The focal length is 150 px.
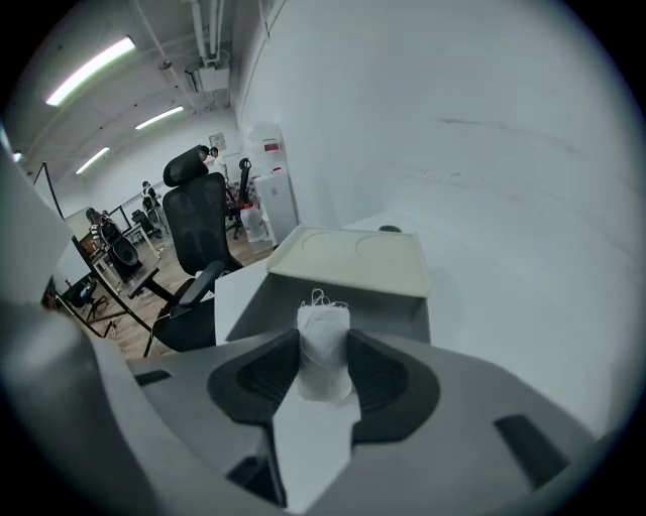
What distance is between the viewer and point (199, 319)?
1.857ft

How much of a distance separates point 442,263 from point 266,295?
36.7 centimetres

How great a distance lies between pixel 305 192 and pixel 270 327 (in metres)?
1.020

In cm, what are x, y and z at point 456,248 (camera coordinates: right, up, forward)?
(34.1, 2.1, 31.8)

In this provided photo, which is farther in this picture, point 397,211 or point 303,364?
point 397,211

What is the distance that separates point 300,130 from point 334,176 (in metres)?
0.436

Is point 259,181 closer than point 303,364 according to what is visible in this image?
No

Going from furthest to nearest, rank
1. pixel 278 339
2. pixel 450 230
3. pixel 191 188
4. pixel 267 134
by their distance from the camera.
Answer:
pixel 267 134 > pixel 191 188 > pixel 450 230 > pixel 278 339

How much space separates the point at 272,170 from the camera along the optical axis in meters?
1.156

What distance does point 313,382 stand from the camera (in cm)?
9.8

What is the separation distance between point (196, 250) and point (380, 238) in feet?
3.089

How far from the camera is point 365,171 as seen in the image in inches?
20.62

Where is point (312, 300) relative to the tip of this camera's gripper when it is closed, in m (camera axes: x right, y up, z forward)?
(-0.011, -0.019, 0.135)

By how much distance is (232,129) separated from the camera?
2.836 metres

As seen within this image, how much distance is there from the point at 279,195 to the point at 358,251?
121.6cm

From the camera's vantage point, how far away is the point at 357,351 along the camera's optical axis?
91 mm

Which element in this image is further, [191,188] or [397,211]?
[191,188]

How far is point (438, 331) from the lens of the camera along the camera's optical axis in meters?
0.189

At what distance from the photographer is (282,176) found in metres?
1.178

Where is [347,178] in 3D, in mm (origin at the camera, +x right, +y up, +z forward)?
(107, 345, 629)

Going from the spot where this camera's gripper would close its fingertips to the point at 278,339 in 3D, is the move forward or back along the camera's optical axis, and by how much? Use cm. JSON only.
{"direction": "back", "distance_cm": 2.3}

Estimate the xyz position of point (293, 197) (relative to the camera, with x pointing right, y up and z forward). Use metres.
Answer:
(-0.272, 0.533, 1.299)

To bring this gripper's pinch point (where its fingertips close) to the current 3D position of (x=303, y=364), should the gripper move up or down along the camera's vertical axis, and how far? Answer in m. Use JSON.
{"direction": "down", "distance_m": 0.028}

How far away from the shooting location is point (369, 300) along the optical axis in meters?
0.224

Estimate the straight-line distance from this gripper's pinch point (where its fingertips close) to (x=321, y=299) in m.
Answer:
0.138

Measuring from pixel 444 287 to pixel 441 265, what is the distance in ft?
0.212

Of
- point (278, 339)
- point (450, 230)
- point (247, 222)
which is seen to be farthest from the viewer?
point (247, 222)
